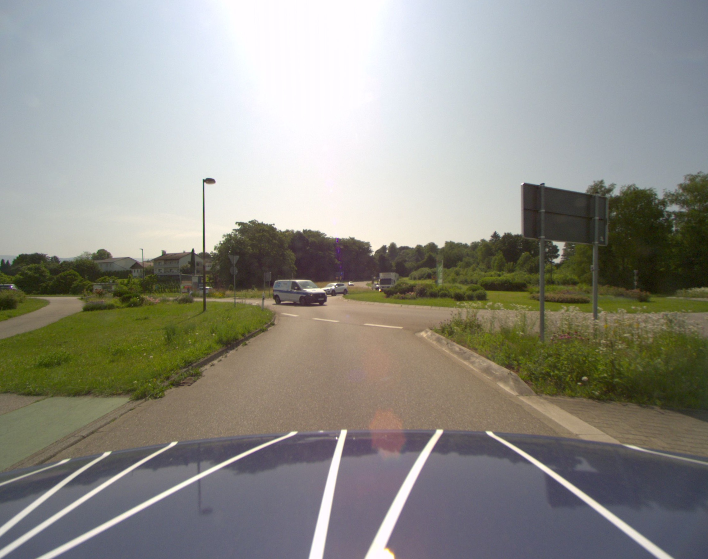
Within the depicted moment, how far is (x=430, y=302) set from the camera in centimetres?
1944

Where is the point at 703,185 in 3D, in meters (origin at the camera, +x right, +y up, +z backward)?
(51.06, 13.72, -43.89)

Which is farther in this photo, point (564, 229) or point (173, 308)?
point (173, 308)

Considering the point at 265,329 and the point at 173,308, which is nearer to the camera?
the point at 265,329

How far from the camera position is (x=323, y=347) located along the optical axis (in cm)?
749

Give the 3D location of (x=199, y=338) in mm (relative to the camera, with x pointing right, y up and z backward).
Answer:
(-4683, -1810, -8332)

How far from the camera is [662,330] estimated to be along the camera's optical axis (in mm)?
6079

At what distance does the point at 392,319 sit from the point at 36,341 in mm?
13404

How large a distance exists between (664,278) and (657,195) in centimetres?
1348

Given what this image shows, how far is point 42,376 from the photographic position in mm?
5287

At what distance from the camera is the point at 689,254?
4552cm

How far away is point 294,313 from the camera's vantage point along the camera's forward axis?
15461mm

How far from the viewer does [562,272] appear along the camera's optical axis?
2566 inches

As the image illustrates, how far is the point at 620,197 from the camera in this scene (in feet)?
150

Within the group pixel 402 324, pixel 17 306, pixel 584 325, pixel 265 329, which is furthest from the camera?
pixel 17 306

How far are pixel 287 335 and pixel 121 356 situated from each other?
432 cm

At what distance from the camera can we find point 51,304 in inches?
972

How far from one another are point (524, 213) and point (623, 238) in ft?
195

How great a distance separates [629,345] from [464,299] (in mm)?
15392

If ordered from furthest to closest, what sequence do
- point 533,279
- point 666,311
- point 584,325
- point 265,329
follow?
point 533,279
point 666,311
point 265,329
point 584,325

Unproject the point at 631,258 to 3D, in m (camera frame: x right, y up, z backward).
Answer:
(42.75, 3.08, -45.53)

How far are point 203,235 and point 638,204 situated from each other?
62.3m

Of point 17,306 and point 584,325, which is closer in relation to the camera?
point 584,325
